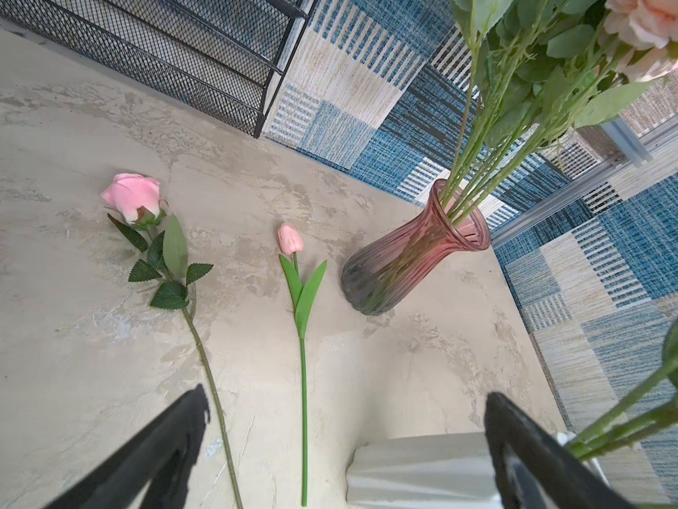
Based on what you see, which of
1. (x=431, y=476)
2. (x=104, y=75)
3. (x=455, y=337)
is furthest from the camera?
(x=455, y=337)

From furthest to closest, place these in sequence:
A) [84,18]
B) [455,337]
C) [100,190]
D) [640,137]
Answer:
[640,137] → [455,337] → [84,18] → [100,190]

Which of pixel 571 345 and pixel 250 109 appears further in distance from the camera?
pixel 571 345

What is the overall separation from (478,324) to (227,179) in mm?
576

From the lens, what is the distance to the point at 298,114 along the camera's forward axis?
528 mm

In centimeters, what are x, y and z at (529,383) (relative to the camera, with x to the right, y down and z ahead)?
(42.6, 26.7, 62.4)

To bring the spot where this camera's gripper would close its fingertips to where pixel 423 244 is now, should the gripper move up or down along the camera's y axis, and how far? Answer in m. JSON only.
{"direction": "up", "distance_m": 0.061}

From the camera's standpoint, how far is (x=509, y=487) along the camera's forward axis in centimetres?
8.3

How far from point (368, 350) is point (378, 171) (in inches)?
15.29

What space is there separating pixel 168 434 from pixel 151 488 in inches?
0.60

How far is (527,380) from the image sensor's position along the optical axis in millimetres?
624

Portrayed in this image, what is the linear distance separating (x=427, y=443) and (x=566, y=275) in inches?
27.01

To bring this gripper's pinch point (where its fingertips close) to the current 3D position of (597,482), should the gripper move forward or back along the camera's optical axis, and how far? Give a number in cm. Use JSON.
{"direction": "back", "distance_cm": 3.7}

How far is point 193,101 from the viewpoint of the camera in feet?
1.569

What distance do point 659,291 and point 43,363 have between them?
97.3 cm

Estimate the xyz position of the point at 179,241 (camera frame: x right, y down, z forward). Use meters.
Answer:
(-0.192, -0.015, 0.350)

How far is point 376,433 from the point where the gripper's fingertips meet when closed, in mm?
344

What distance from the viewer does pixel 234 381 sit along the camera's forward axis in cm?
33.1

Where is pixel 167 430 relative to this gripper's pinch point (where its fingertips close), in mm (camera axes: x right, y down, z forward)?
(-50, -3, -16)

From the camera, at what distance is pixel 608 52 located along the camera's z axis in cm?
21.3

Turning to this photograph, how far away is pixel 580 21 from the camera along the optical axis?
8.92 inches

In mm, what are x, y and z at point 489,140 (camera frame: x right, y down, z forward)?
(177, -125, 324)

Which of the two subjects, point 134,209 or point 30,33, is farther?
point 30,33

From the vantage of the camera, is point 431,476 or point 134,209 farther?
point 134,209

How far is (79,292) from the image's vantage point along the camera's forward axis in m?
0.297

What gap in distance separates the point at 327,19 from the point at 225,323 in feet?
1.406

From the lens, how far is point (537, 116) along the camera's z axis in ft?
0.942
